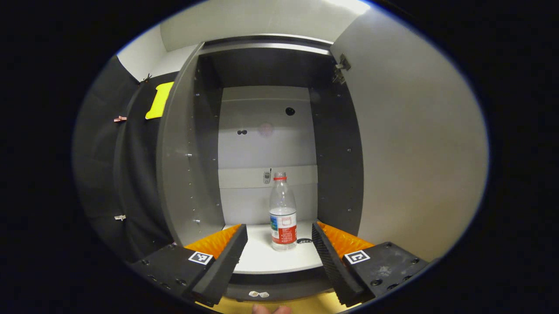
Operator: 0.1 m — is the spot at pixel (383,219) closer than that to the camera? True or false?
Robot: False.
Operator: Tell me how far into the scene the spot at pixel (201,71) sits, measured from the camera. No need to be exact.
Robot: The spot at pixel (201,71) sits about 25 cm away.
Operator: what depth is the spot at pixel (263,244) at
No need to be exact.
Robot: It's about 32 cm away.
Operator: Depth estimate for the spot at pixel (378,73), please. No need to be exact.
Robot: Depth: 15 cm.
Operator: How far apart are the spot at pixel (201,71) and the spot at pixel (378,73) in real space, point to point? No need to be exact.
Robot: That's roughly 40 cm.
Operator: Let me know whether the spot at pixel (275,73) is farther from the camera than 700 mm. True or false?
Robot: False.
